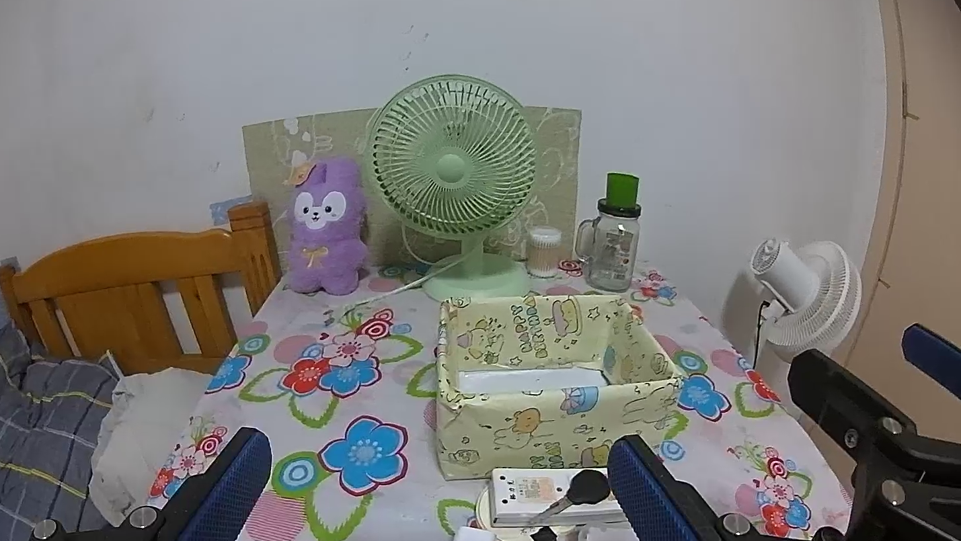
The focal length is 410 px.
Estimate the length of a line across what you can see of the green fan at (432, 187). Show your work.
True size ~ 20.0 cm
Edge pixels: (375, 187), (531, 187)
Apparent size = 531 - 375 = 156 px
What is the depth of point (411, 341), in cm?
52.2
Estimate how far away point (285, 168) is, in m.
0.65
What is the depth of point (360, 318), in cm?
58.1
